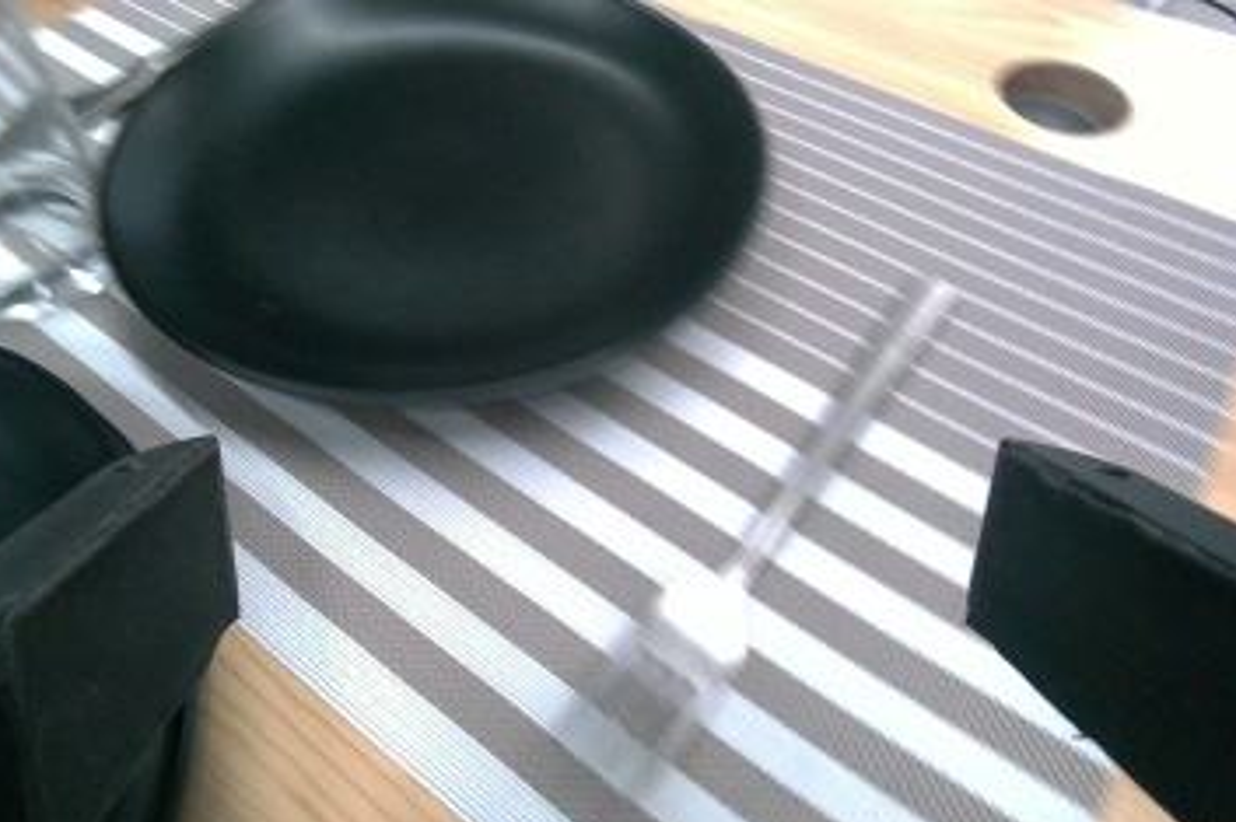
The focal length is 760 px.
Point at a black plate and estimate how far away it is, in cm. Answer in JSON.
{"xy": [432, 183], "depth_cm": 26.1}
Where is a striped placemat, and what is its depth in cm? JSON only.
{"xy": [463, 536], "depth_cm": 19.9}
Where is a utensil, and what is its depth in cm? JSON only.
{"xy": [660, 690], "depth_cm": 17.8}
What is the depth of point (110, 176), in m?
0.237
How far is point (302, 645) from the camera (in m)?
0.184
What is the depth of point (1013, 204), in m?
0.266
